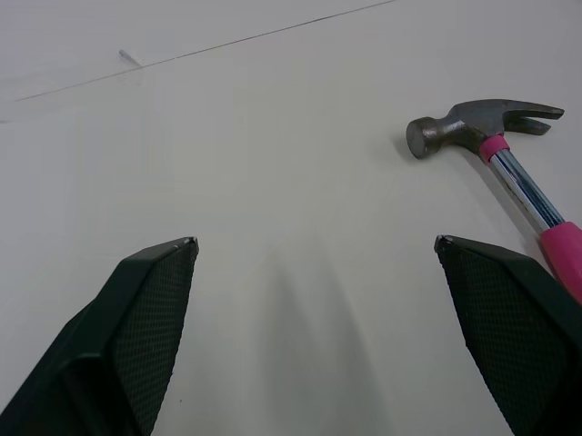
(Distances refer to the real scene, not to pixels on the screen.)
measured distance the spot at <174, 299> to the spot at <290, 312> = 8.6 centimeters.
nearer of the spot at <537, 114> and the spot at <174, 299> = The spot at <174, 299>.
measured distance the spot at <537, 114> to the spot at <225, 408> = 20.9 centimeters.
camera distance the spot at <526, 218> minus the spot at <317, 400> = 2.8 centimeters.
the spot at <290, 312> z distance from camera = 16.2 centimeters.
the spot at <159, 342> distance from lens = 7.4 centimeters.
